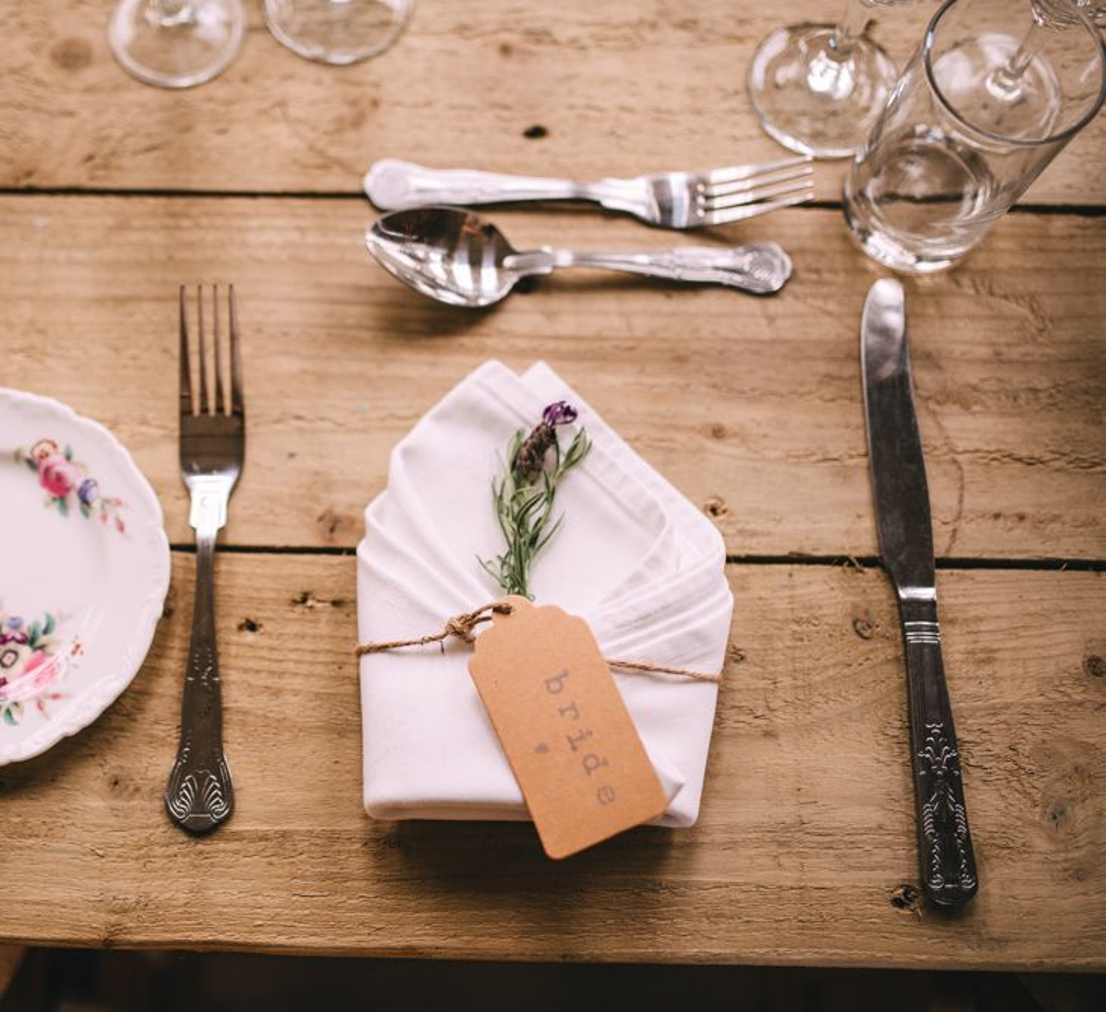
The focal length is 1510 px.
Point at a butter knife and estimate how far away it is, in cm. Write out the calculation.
Location: (915, 596)
Endpoints: (879, 282), (952, 905)
Apparent size = √((952 - 879)² + (905 - 282)²) = 627 px
Real size ≈ 24.4 cm
Distance = focal length · real size / apparent size = 1510 · 24.4 / 627 = 58.8 cm
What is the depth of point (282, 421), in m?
0.612
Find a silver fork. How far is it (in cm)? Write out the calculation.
Location: (206, 517)
Endpoints: (197, 830), (215, 285)
Apparent size = √((215 - 197)² + (830 - 285)²) = 545 px
Real size ≈ 20.9 cm
Distance = focal length · real size / apparent size = 1510 · 20.9 / 545 = 57.9 cm
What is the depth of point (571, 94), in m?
0.659
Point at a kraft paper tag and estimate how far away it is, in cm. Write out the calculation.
Location: (562, 727)
Endpoints: (511, 597), (611, 833)
Apparent size = √((611 - 511)² + (833 - 597)²) = 256 px
Real size ≈ 9.0 cm
Distance = focal length · real size / apparent size = 1510 · 9.0 / 256 = 53.1 cm
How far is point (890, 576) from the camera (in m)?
0.591
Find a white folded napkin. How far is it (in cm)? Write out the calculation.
Location: (576, 571)
Endpoints: (458, 817), (585, 408)
Apparent size = √((585 - 458)² + (817 - 408)²) = 428 px
Real size ≈ 15.8 cm
Distance = focal length · real size / apparent size = 1510 · 15.8 / 428 = 55.7 cm
